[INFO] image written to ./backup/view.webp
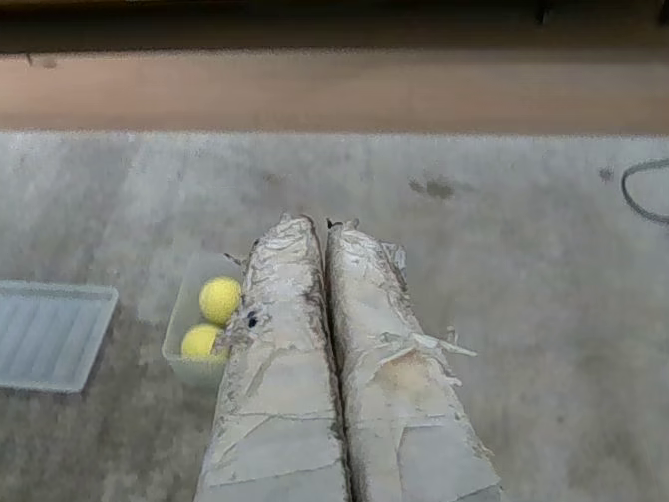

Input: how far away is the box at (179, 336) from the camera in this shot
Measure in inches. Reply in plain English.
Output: 32.5 inches or so.
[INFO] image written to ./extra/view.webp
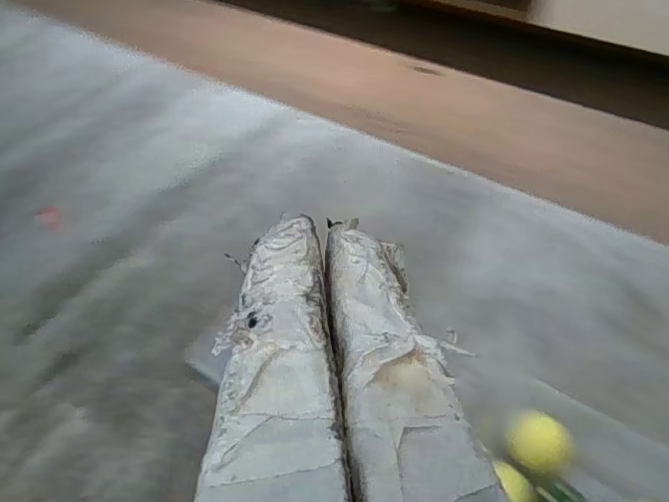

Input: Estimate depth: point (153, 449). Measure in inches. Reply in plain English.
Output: Its depth is about 30.5 inches.
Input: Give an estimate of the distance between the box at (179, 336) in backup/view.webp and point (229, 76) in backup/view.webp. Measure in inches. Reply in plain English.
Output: About 29.0 inches.
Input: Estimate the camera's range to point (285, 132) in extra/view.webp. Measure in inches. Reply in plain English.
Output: Depth: 50.1 inches.
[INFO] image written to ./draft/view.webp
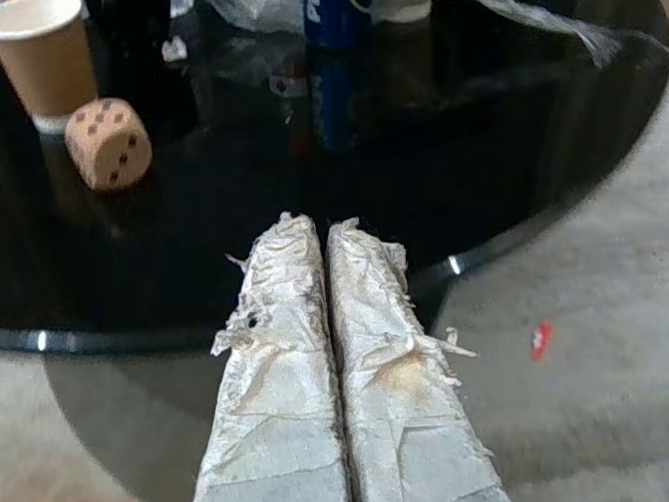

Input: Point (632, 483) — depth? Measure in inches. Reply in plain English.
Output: Maybe 28.8 inches.
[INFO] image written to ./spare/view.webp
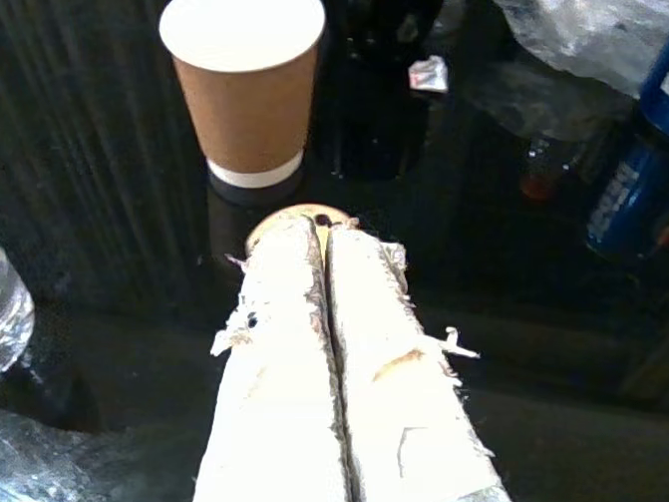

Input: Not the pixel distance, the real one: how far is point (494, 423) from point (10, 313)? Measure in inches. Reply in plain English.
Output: They're about 9.0 inches apart.
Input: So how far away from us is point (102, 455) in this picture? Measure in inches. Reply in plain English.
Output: About 10.8 inches.
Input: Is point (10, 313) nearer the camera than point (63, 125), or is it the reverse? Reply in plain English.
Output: Point (10, 313).
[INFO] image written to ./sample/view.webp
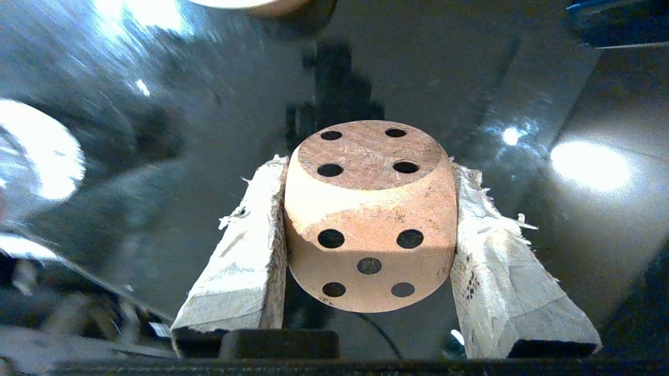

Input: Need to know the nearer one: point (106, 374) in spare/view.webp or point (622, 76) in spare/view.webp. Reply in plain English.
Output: Point (106, 374) in spare/view.webp, I think.
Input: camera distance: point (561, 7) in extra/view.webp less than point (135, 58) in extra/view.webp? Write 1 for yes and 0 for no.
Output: 1
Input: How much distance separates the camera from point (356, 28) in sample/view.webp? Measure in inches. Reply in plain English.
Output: It's about 9.0 inches away.
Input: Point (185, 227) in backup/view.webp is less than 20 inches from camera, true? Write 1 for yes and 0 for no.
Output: 0
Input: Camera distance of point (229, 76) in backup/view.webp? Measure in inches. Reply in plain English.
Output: Point (229, 76) in backup/view.webp sits about 54.2 inches away.
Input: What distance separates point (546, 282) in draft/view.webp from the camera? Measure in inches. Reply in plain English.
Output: 37.4 inches or so.
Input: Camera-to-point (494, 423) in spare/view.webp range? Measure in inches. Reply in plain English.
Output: That's 11.5 inches.
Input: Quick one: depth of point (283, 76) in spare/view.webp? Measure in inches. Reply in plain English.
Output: About 12.1 inches from the camera.
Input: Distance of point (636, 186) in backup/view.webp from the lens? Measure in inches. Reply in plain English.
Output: Roughly 43.4 inches from the viewpoint.
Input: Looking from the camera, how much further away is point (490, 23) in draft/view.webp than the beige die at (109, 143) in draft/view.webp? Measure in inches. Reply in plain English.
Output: That's about 7.5 inches.
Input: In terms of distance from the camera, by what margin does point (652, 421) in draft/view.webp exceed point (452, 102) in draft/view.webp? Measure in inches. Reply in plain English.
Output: 9.5 inches, approximately.
